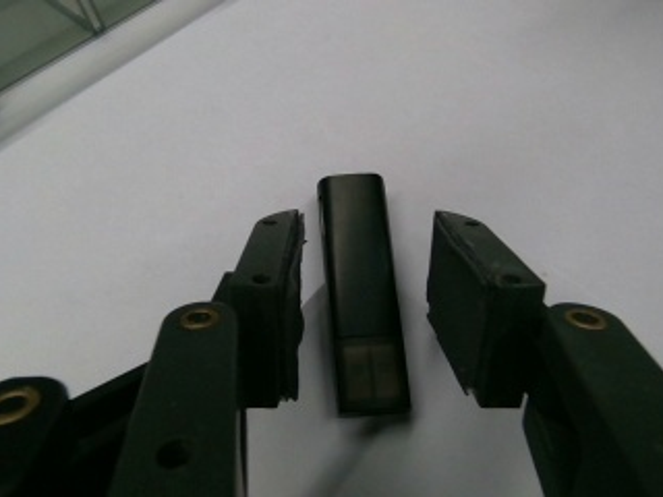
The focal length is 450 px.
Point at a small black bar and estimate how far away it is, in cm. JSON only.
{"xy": [363, 288], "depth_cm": 10.8}
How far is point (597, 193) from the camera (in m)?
0.130
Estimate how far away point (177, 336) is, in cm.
6.4
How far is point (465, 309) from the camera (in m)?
0.081
